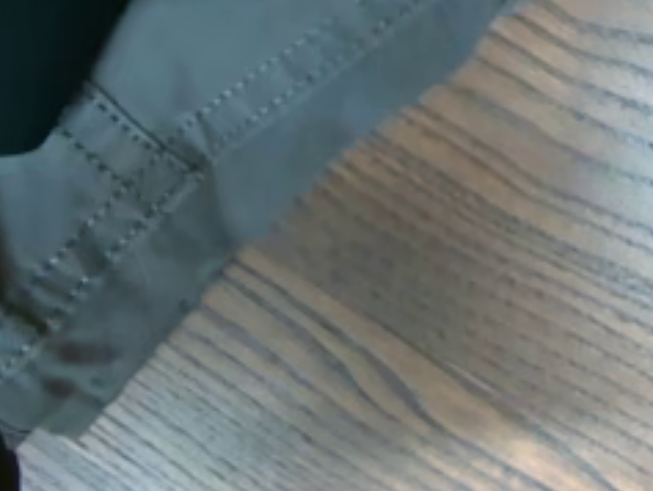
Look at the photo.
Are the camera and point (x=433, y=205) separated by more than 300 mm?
No.
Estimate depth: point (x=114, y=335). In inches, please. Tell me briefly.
Seen from the camera, point (x=114, y=335) lies at a depth of 7.0 in.
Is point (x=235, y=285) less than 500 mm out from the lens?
Yes.
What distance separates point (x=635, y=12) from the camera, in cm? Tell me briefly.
In this image, the depth of point (x=635, y=12) is roughly 20.0 cm.
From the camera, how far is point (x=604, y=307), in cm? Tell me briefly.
In this image, the depth of point (x=604, y=307) is roughly 21.4 cm.
